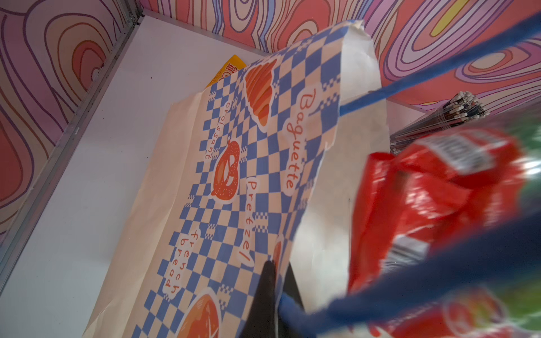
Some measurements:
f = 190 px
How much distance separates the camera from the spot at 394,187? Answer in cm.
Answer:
It's 11.6 cm away.
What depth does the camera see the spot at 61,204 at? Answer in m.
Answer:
Around 0.311 m.
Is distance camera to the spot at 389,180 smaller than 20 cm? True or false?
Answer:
True
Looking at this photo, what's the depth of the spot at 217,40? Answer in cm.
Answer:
Approximately 52.3 cm.
